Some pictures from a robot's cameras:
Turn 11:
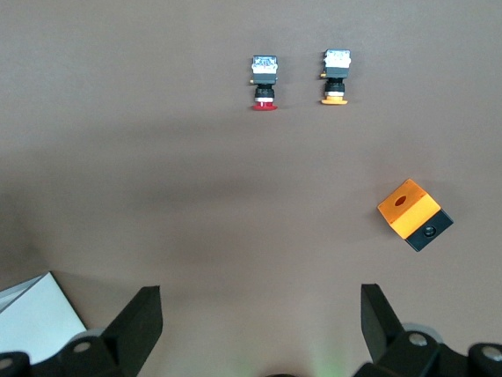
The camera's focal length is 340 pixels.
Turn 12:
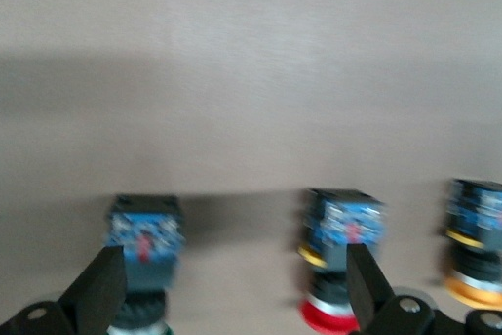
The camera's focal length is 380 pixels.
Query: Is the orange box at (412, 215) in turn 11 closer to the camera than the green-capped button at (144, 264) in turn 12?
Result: No
